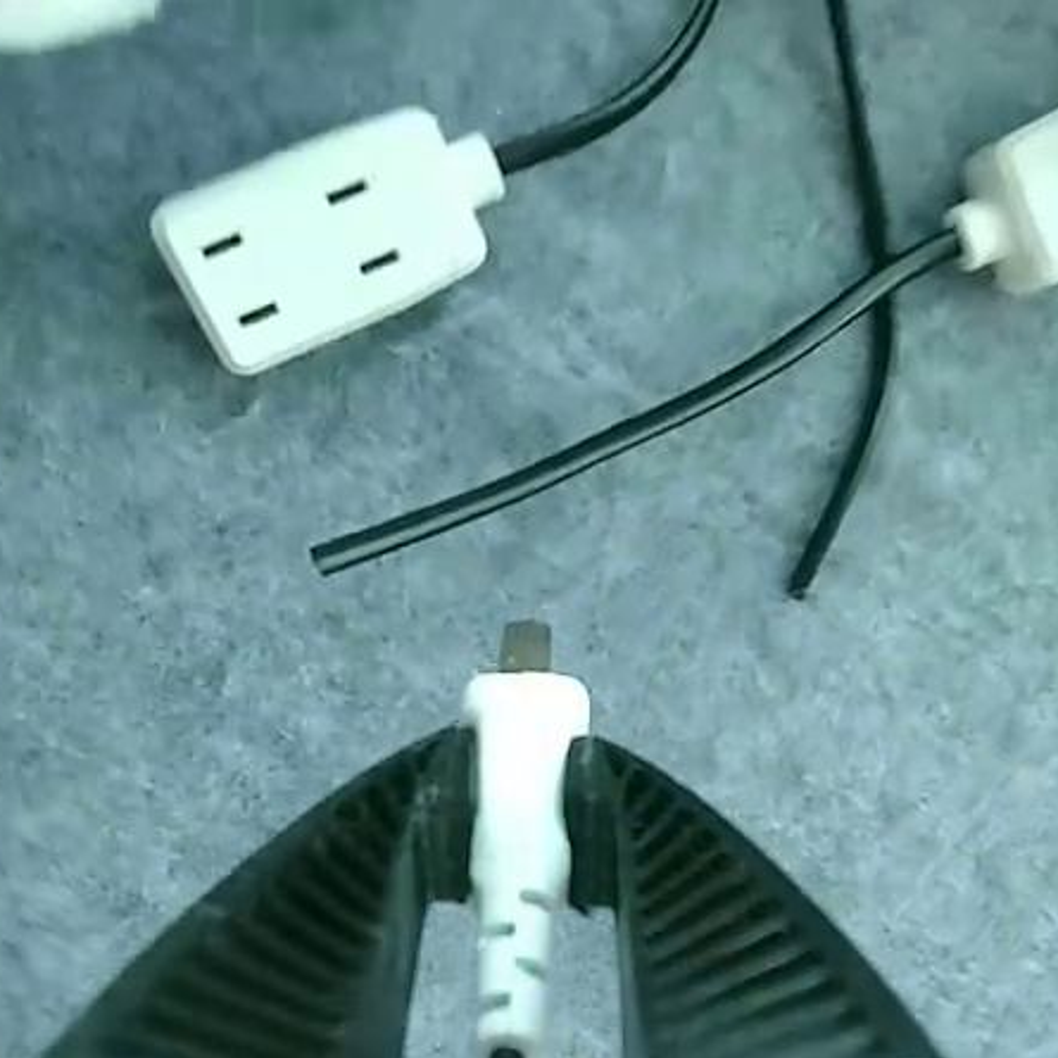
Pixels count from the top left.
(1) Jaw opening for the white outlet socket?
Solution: Somewhere near 3.0 centimeters.
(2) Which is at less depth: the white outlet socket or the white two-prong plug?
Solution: The white two-prong plug is in front.
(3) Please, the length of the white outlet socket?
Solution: Looks like 5.3 centimeters.
